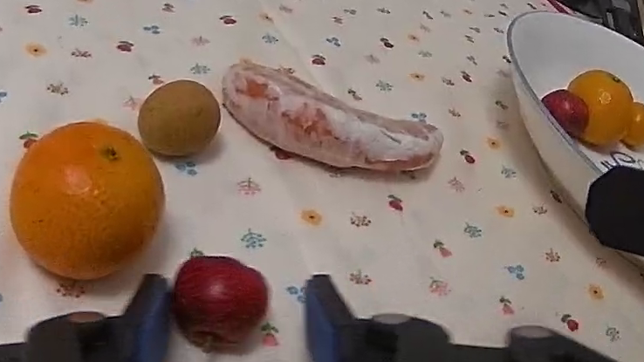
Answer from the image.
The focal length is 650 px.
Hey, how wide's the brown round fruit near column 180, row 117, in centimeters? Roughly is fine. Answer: 3
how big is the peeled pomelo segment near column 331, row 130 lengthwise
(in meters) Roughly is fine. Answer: 0.09
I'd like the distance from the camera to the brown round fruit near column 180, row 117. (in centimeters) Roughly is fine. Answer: 21
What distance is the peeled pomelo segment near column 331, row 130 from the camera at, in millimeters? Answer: 227
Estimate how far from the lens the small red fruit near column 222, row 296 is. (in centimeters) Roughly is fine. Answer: 16
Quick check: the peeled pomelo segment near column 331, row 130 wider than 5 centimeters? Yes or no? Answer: no
